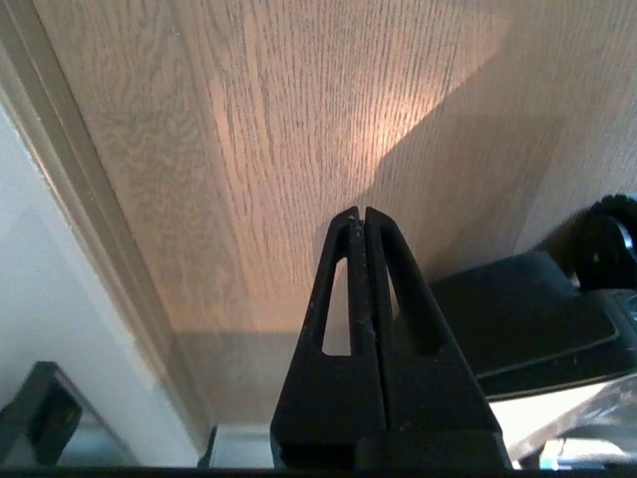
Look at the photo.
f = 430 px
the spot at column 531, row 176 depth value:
491 mm
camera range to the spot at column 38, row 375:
361 mm
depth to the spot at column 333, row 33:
390 mm
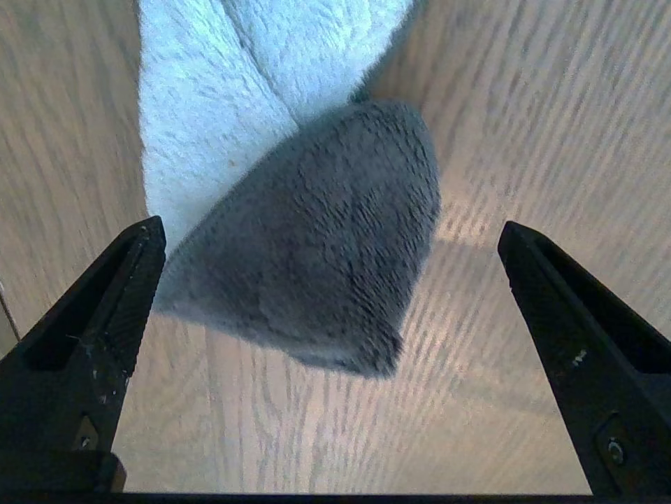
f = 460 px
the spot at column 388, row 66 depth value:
158 mm
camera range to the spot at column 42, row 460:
60 mm
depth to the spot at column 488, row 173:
183 mm
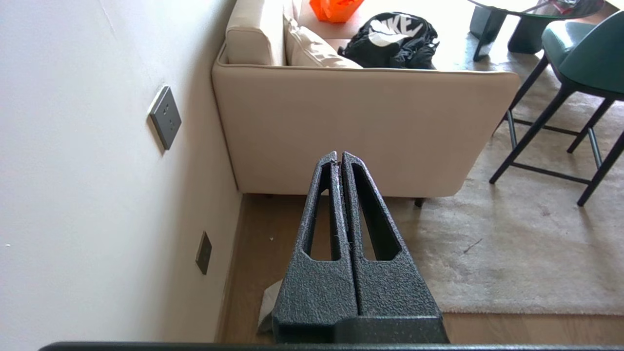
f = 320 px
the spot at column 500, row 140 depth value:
1640 mm
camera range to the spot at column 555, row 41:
1161 mm
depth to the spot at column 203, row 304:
818 mm
